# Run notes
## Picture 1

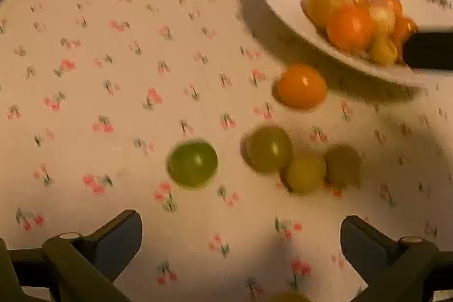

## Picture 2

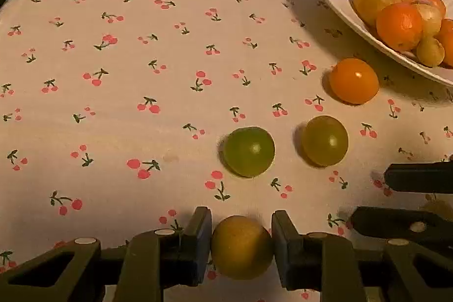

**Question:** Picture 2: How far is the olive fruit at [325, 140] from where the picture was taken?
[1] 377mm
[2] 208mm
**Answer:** [2] 208mm

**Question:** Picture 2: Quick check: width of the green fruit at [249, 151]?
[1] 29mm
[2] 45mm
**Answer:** [1] 29mm

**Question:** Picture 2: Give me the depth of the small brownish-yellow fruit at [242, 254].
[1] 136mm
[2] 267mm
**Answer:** [1] 136mm

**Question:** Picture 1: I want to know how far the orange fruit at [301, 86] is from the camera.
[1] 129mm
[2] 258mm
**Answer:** [2] 258mm

